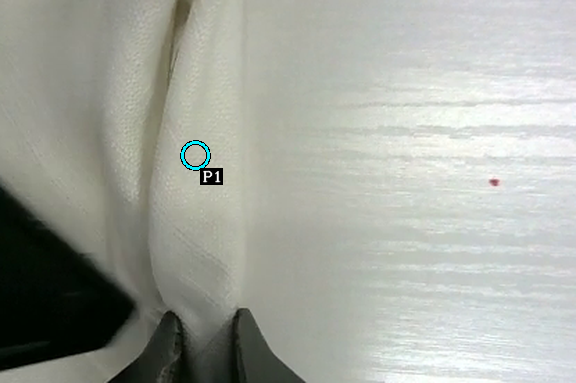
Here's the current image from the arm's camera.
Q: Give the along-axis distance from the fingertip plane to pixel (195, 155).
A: 1.4 in
